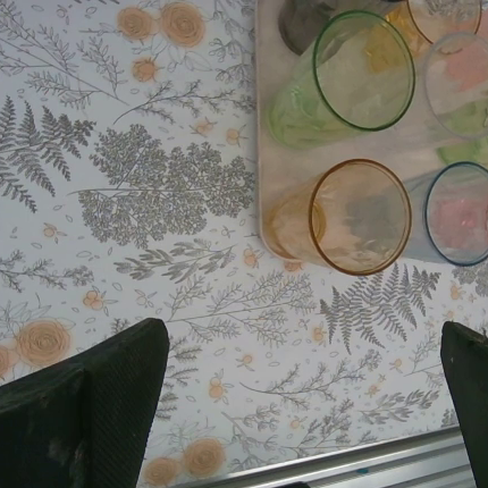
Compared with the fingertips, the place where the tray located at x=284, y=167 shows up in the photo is higher.
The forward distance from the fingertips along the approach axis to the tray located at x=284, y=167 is 28.1 centimeters.
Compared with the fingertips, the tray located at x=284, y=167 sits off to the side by 1.9 centimeters left.
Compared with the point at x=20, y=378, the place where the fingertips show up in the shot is higher.
